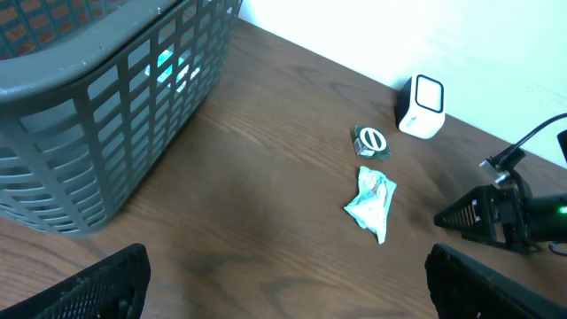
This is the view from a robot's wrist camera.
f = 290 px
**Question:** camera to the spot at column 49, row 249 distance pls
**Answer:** 31.4cm

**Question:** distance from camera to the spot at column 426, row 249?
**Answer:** 47.7cm

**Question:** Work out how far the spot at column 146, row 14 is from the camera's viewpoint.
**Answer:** 18.1cm

